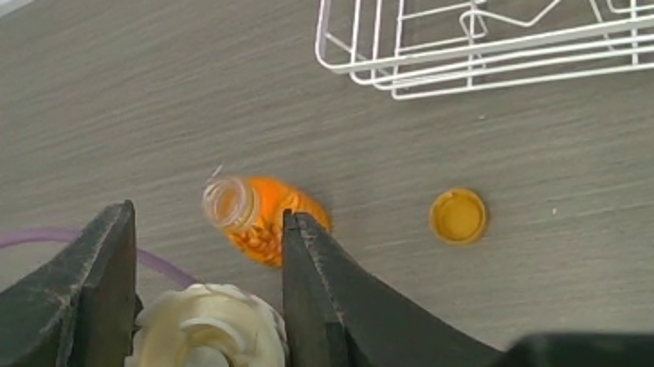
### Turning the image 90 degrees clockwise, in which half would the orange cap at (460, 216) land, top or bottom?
Bottom.

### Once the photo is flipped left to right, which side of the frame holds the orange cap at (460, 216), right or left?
Left.

